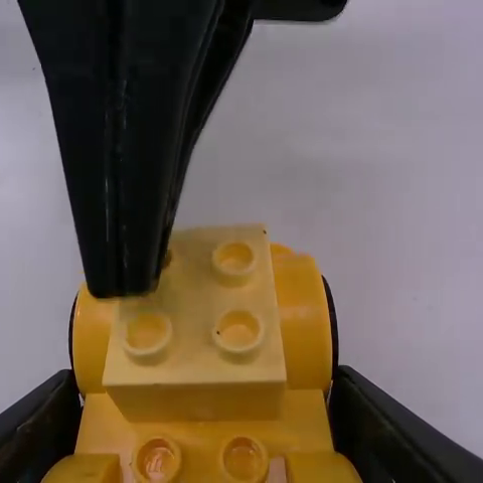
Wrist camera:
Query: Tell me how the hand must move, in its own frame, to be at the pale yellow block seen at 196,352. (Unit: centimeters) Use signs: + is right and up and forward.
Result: -0.2, 2.2, -1.2
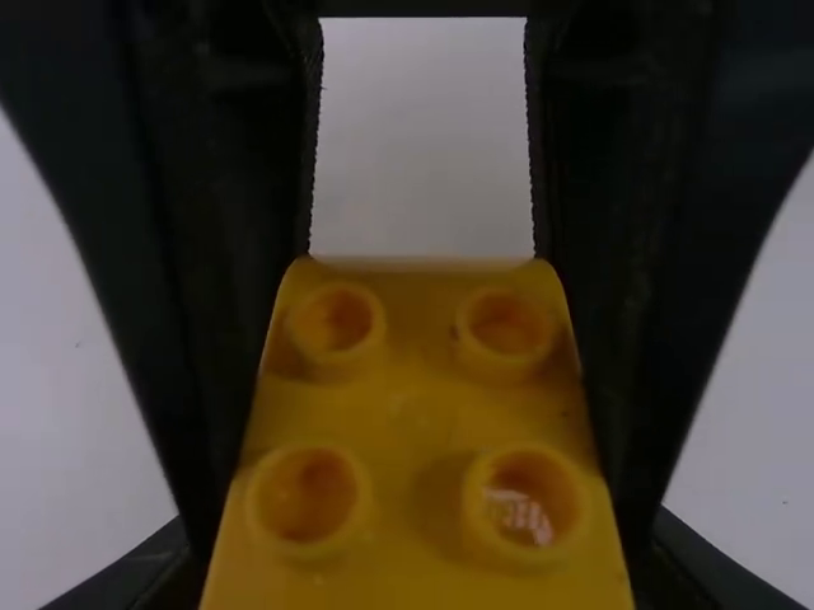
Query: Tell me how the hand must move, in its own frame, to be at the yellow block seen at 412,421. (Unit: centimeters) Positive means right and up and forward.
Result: -0.1, 3.5, -2.3
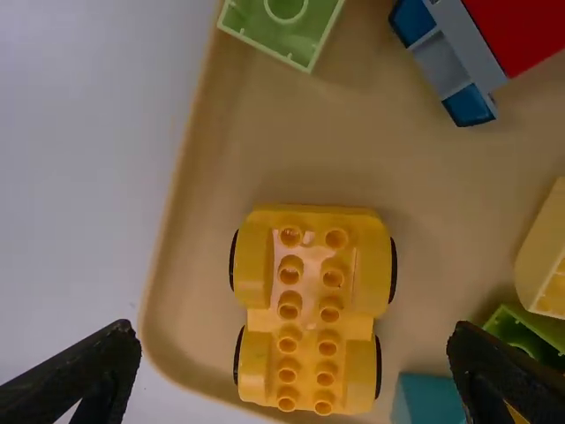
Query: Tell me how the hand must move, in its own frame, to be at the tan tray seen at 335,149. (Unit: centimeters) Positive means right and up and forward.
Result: 1.8, 3.5, 6.6
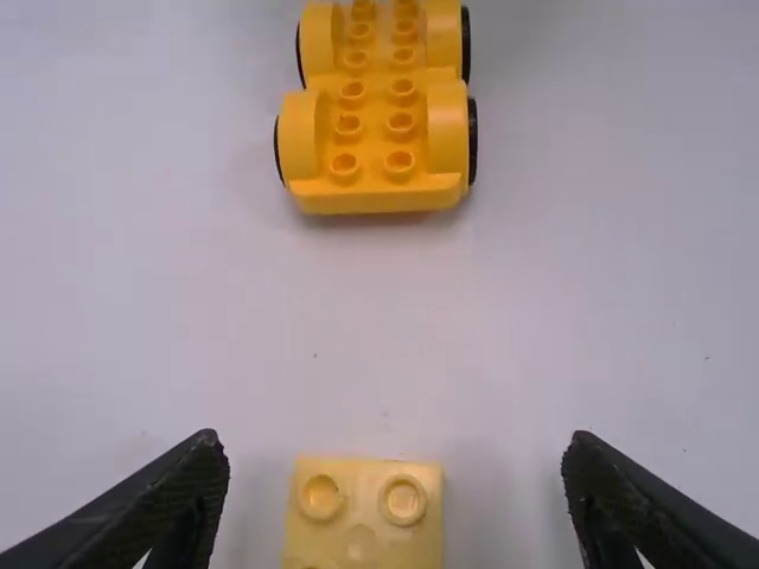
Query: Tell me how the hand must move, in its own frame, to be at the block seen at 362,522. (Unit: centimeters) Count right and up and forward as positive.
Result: -0.6, -0.9, -0.9
